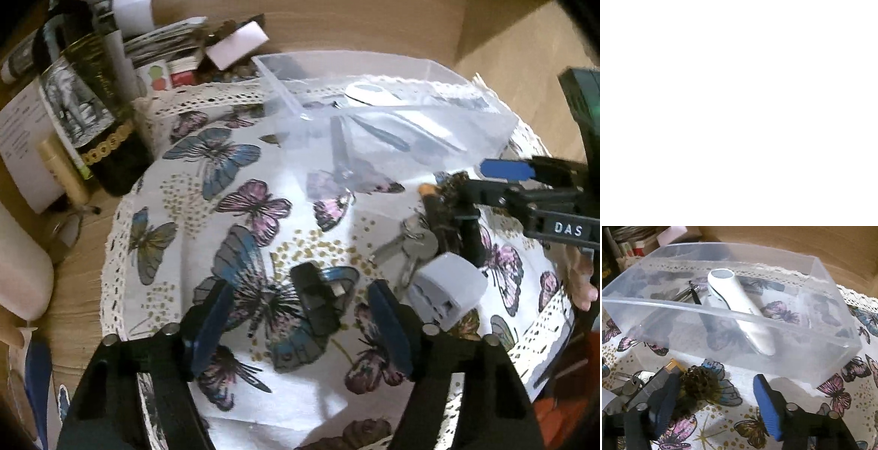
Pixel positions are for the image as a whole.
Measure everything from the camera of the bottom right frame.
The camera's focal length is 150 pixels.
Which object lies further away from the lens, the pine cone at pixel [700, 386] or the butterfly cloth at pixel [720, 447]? the pine cone
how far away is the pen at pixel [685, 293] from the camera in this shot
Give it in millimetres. 200 millimetres
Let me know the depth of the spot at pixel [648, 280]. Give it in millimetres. 193 millimetres
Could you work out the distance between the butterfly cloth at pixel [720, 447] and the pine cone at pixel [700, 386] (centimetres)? 5.8 centimetres
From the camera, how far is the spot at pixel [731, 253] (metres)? 0.211 metres
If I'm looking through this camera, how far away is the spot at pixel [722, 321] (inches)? 3.9 inches
